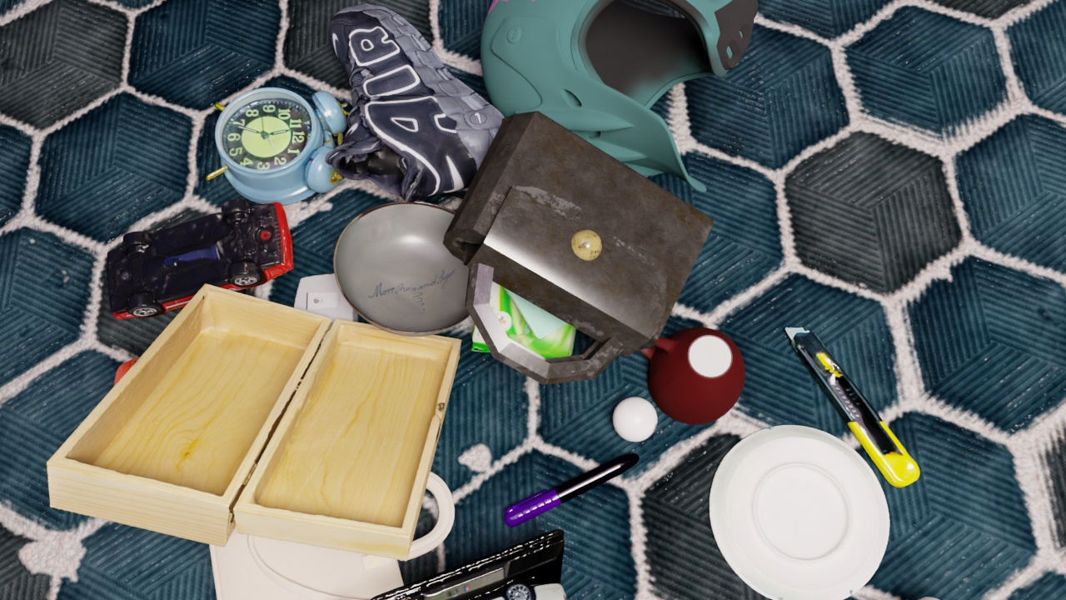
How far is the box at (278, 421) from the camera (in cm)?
62.1
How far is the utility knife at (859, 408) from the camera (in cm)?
70.0
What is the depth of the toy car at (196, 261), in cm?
75.1
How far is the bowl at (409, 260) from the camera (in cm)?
72.4
